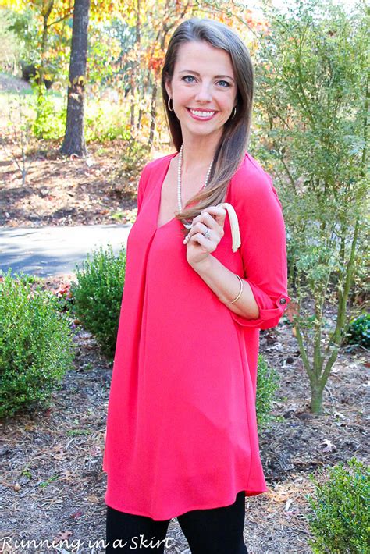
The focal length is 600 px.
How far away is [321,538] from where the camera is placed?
195cm

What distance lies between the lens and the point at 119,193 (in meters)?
10.9

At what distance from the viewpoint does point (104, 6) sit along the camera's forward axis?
12094 millimetres

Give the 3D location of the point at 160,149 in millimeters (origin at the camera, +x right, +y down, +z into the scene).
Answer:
(-486, -2525, 11859)

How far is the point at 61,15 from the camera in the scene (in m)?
14.0

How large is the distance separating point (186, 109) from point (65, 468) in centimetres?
228

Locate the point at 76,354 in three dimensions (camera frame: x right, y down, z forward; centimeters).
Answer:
(-87, 63, 485)

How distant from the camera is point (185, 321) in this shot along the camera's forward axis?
1657mm

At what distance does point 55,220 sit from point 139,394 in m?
8.12

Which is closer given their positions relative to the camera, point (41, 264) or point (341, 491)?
point (341, 491)

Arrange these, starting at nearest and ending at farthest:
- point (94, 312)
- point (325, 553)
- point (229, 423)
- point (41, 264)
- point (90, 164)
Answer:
1. point (229, 423)
2. point (325, 553)
3. point (94, 312)
4. point (41, 264)
5. point (90, 164)

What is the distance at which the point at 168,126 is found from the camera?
2.15 m

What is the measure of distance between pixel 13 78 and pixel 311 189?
22053mm

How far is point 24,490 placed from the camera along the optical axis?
3.16 metres

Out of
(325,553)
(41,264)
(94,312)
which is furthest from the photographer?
(41,264)

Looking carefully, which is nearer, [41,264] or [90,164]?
[41,264]

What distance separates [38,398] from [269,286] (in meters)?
2.39

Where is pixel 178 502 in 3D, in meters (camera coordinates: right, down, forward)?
(-0.02, 0.62, 1.66)

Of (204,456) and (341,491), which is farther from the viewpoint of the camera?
(341,491)

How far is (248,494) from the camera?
1.73 meters

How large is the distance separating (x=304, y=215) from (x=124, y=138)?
10.8 m

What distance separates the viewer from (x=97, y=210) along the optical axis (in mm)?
10078

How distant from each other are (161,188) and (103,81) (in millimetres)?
13155
